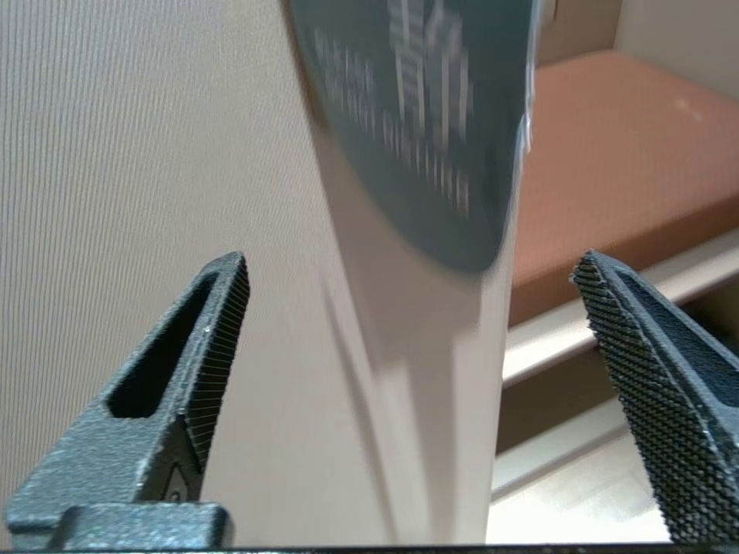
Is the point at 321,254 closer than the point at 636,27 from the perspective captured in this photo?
Yes

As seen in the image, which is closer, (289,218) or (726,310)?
(289,218)

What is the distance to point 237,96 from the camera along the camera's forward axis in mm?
173

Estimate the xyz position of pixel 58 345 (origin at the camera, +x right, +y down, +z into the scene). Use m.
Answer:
(-0.125, 0.028, 0.199)

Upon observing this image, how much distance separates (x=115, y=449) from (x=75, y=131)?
125 mm

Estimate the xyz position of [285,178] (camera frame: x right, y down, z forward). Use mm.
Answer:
(-34, -39, 201)

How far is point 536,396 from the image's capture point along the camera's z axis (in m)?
0.934

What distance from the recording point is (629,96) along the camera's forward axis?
0.805 metres

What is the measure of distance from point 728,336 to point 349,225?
979mm

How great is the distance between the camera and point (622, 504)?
84.4 centimetres

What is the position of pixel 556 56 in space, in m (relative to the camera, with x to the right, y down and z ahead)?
(0.343, -0.405, 0.920)

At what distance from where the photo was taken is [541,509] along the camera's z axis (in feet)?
2.799

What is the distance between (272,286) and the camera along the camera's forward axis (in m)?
0.229

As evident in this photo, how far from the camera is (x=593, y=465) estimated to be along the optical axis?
896mm

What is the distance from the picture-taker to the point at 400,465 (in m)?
0.389

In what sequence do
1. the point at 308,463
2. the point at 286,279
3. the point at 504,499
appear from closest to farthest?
the point at 286,279 < the point at 308,463 < the point at 504,499

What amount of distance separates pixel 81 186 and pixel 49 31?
4.8cm

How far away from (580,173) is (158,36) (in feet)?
2.073

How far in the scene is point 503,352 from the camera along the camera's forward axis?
0.358m

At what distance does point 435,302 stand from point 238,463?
15.1 cm

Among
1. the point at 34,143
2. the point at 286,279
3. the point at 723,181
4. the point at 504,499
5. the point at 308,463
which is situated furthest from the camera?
the point at 504,499

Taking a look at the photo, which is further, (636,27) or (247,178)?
(636,27)

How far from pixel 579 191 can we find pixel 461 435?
1.293 feet
